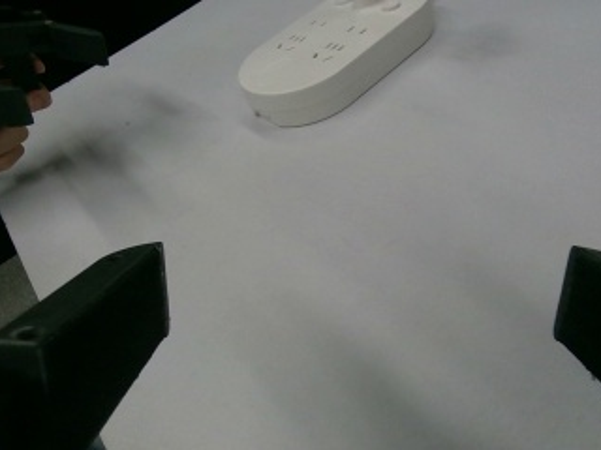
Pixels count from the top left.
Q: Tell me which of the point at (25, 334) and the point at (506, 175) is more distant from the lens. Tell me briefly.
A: The point at (506, 175), I'd say.
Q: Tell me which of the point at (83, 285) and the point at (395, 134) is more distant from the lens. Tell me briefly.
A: The point at (395, 134), I'd say.
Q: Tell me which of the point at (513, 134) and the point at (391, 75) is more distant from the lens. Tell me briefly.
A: The point at (391, 75), I'd say.
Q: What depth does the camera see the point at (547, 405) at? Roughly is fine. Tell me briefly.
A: 0.14 m from the camera.
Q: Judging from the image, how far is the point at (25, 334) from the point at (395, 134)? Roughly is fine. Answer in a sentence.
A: My estimate is 0.24 m.
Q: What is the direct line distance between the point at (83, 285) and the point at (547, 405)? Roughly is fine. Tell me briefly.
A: Approximately 0.16 m.
